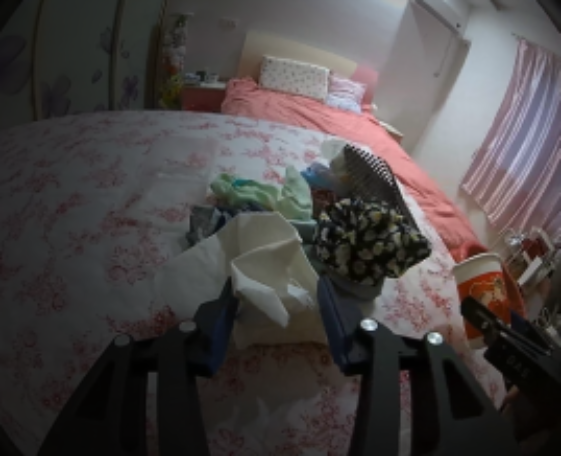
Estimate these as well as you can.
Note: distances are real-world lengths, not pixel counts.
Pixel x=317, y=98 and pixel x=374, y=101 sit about 0.9m from each other.
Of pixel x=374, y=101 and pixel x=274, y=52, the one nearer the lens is pixel x=274, y=52.
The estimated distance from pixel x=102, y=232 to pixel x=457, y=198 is 3.0m.
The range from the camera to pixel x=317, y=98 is 1.9m.
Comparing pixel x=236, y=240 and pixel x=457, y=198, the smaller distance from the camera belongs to pixel x=236, y=240.
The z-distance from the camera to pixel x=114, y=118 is 0.3m.
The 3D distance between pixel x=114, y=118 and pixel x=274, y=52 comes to 2.0m.
